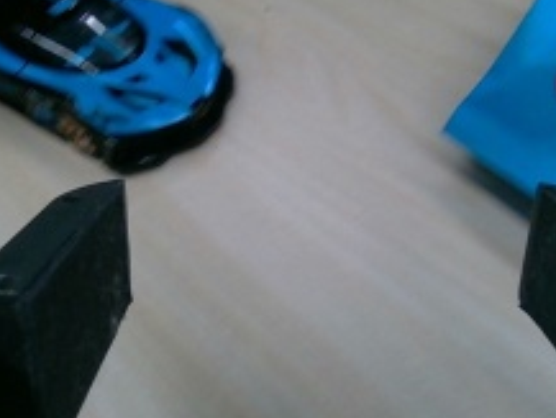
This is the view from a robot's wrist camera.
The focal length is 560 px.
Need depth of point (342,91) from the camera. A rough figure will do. 222 millimetres
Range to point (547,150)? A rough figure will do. 164 millimetres
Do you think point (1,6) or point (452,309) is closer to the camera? Point (452,309)
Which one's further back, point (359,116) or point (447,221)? Point (359,116)
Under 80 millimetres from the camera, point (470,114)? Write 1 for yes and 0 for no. 0
